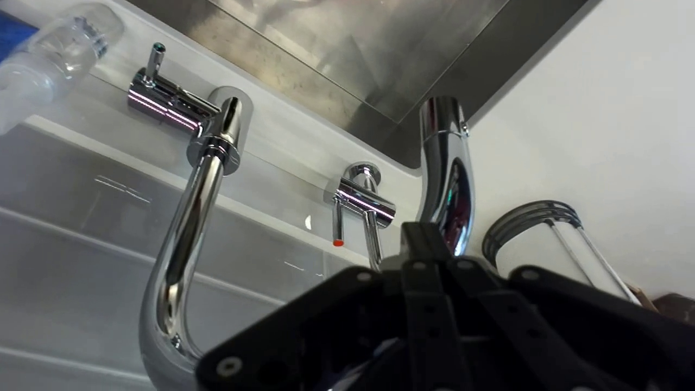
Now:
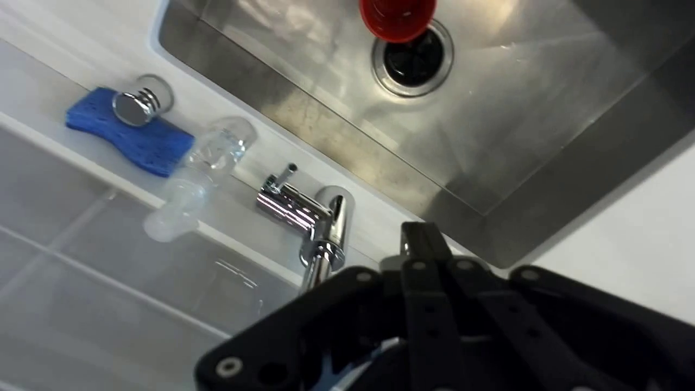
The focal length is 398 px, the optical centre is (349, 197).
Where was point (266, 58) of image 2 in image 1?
out of view
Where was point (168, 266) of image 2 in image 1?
[23, 174]
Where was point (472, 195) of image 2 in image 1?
[385, 103]
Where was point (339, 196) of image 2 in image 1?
[233, 98]
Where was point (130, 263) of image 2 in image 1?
out of view
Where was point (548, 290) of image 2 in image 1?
on the gripper
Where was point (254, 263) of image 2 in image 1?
[139, 173]
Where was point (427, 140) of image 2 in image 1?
[333, 44]
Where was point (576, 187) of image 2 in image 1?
[480, 81]
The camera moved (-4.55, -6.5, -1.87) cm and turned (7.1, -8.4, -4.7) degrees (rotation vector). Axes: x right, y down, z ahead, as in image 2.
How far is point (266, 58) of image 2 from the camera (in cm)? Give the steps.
In image 1: out of view, so can't triangulate
Depth ≈ 60.9 cm
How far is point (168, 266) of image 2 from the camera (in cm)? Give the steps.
In image 1: (23, 174)
Lens distortion: small
With the camera's turn undone = (23, 174) rotated by (-7.1, 8.4, 4.7) degrees = (112, 201)
Disparity in y = 201 − 266 = -65 px
Pixels from centre = 201 − 197 = 4 px
Depth = (focal length × move down − pixels from centre × move ahead) ÷ disparity = (398 × (-6.5) − 4 × (-1.87)) ÷ (-65) = (-2587 − (-7.48)) ÷ (-65) = -2579.52 ÷ (-65) = 39.7 cm
